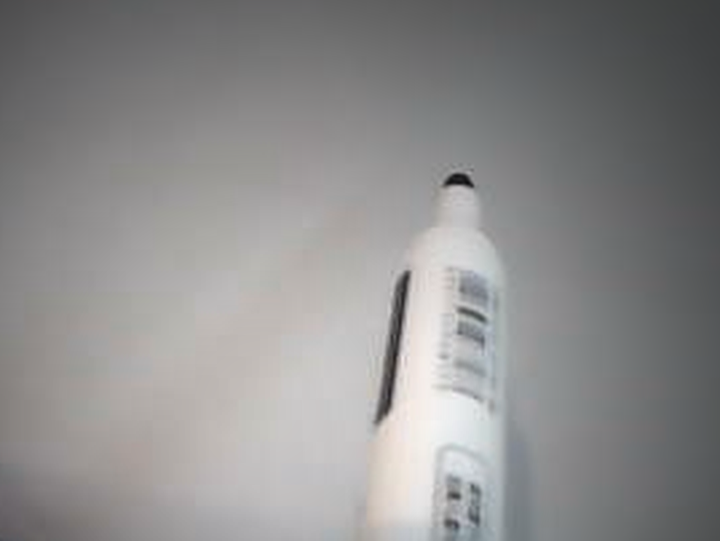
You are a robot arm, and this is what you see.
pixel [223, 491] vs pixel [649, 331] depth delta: 4.1 in
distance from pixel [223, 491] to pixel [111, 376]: 2.5 in
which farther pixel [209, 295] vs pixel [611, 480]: Pixel [209, 295]
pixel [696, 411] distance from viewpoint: 12.9 in
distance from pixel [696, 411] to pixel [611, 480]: 1.3 in
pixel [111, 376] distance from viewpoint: 18.3 in
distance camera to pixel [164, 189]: 18.3 in
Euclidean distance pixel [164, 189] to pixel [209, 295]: 1.8 in
